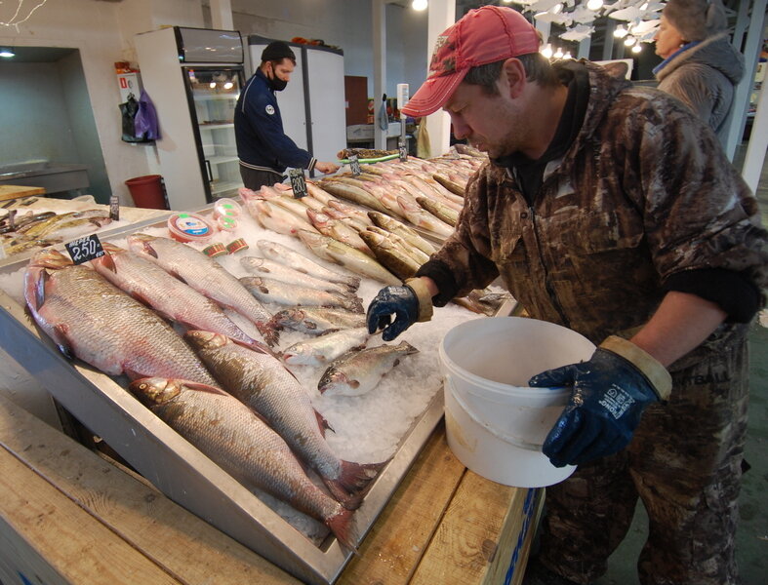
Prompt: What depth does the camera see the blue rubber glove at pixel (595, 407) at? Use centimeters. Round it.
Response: Approximately 71 centimeters.

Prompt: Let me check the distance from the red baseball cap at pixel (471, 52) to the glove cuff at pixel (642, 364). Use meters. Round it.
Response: 0.57 meters

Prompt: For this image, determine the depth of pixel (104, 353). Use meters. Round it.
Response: Maybe 0.89 meters.

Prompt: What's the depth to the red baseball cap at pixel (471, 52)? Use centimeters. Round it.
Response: 87 centimeters, roughly.

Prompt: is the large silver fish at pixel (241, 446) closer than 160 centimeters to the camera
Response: Yes.

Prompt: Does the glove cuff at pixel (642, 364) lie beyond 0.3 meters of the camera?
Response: Yes.

